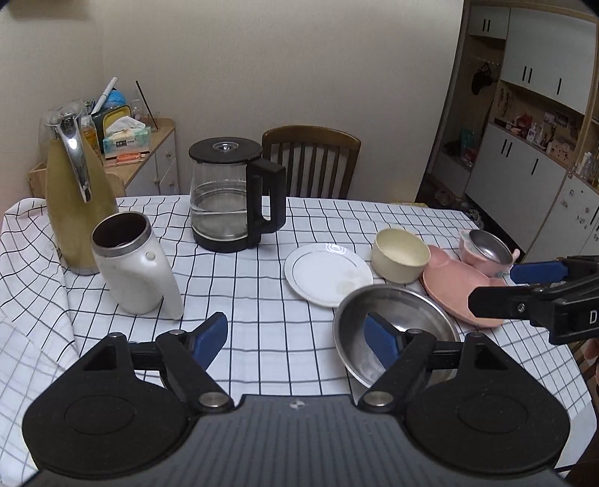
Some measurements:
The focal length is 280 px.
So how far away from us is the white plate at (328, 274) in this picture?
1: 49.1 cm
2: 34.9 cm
1
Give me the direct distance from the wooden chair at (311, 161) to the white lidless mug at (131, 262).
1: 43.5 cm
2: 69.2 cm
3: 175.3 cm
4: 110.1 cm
4
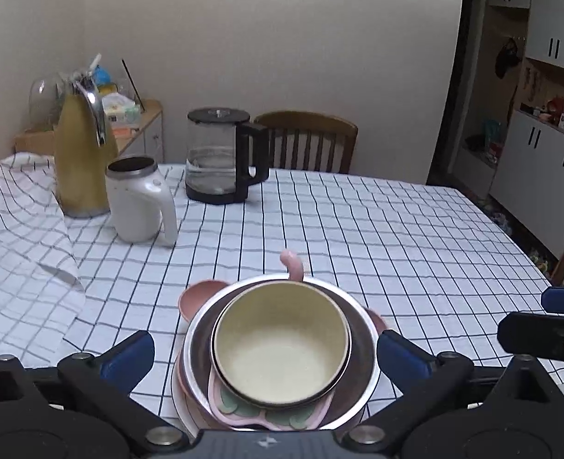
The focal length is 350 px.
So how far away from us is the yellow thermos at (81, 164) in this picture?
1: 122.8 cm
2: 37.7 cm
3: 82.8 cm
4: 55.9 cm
4
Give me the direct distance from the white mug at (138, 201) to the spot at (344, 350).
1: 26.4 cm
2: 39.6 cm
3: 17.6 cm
2
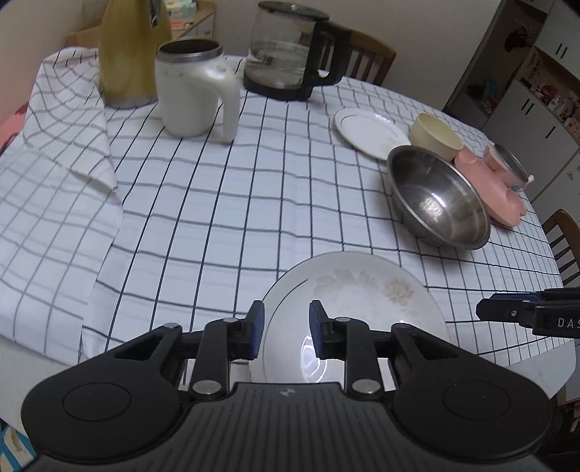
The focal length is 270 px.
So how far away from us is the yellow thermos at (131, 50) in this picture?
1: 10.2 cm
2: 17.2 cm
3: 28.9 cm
3
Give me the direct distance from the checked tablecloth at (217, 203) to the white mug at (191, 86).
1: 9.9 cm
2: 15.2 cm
2
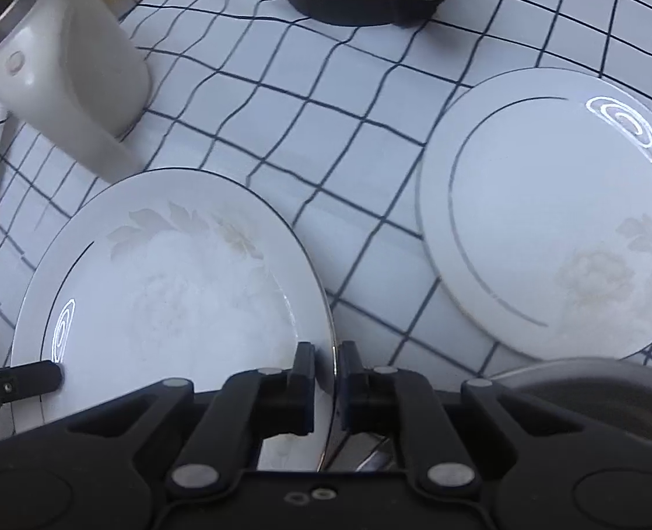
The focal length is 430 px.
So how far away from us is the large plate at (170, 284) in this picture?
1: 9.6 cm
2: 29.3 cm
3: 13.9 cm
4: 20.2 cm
4
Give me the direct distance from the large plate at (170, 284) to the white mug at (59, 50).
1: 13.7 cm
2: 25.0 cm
1
